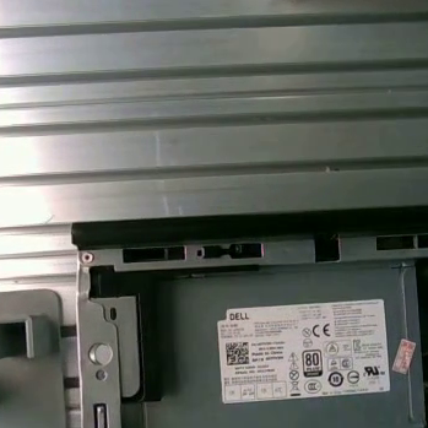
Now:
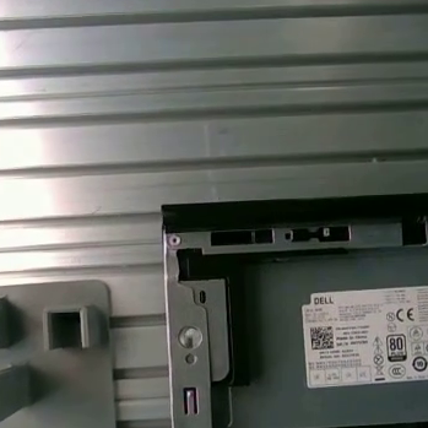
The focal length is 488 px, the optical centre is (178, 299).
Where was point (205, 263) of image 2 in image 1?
[117, 279]
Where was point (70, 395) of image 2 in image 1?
[21, 404]
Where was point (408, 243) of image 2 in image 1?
[321, 259]
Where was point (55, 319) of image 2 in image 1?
[3, 329]
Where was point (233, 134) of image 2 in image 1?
[185, 143]
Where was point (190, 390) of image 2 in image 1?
[100, 406]
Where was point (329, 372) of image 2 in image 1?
[244, 387]
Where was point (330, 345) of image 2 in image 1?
[245, 360]
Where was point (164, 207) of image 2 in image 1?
[74, 225]
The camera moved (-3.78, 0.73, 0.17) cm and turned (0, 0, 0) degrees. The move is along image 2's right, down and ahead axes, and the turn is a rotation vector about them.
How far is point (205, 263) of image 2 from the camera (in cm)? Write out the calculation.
Match in image 1: (117, 279)
Lens distortion: small
With the camera's turn undone = (117, 279) rotated by (0, 0, 0) degrees = (117, 279)
Disparity in x = 117 − 205 = -88 px
Pixels from centre = 117 − 178 = -61 px
Depth = (focal length × move right − pixels from centre × move ahead) / disparity = (488 × (-3.78) − (-61) × 0.17) / (-88) = (-1844.64 − (-10.37)) / (-88) = -1834.27 / (-88) = 20.8 cm
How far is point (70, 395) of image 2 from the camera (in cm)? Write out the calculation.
Match in image 1: (21, 404)
Lens distortion: small
With the camera's turn undone = (21, 404) rotated by (0, 0, 0) degrees = (21, 404)
Disparity in x = 21 − 70 = -49 px
Pixels from centre = 21 − 178 = -157 px
Depth = (focal length × move right − pixels from centre × move ahead) / disparity = (488 × (-3.78) − (-157) × 0.17) / (-49) = (-1844.64 − (-26.69)) / (-49) = -1817.95 / (-49) = 37.1 cm
